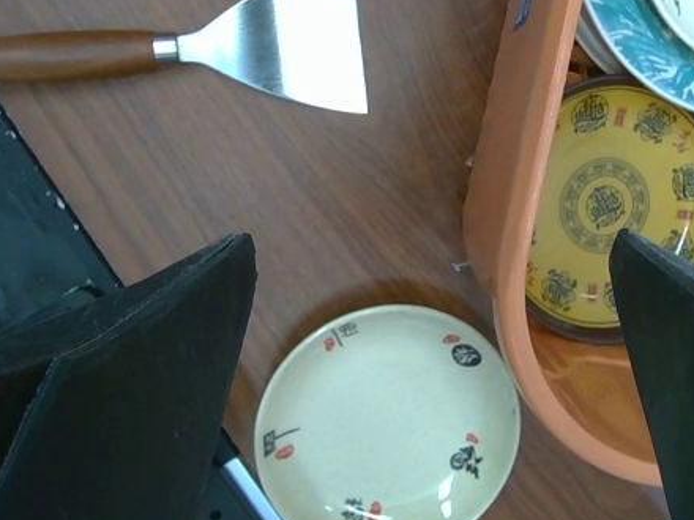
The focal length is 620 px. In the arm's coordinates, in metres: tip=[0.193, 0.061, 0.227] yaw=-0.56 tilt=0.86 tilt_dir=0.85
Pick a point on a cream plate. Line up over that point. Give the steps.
Cream plate: at (387, 421)
Going straight down, the gripper lands at: (368, 190)
Offset right in the image ≈ 0.010 m
Offset up in the image ≈ -0.136 m
Image right, in the arm's axes = (cos(yaw), sin(yaw)) = (cos(-0.56), sin(-0.56)) = (0.847, -0.531)
Image up, in the arm's axes = (-sin(yaw), cos(yaw)) = (0.531, 0.847)
Move = offset right × image right + offset up × image up = 0.010 × (0.847, -0.531) + (-0.136) × (0.531, 0.847) = (-0.064, -0.121) m
New position = tip + move = (0.193, 0.061) + (-0.064, -0.121) = (0.129, -0.060) m
Length of the move = √((-0.064)² + (-0.121)²) = 0.137 m
Already lined up (within 0.02 m)? 0.137 ≥ 0.02, so no
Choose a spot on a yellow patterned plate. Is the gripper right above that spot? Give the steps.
Yellow patterned plate: at (642, 166)
Going straight down, the gripper lands at: (368, 190)
Offset right in the image ≈ 0.154 m
Offset up in the image ≈ 0.014 m
Image right, in the arm's axes = (cos(yaw), sin(yaw)) = (cos(-0.56), sin(-0.56)) = (0.847, -0.531)
Image up, in the arm's axes = (-sin(yaw), cos(yaw)) = (0.531, 0.847)
Move = offset right × image right + offset up × image up = 0.154 × (0.847, -0.531) + 0.014 × (0.531, 0.847) = (0.138, -0.070) m
New position = tip + move = (0.193, 0.061) + (0.138, -0.070) = (0.331, -0.009) m
Length of the move = √(0.138² + (-0.070)²) = 0.155 m
Lined up (within 0.02 m)? 0.155 ≥ 0.02, so no
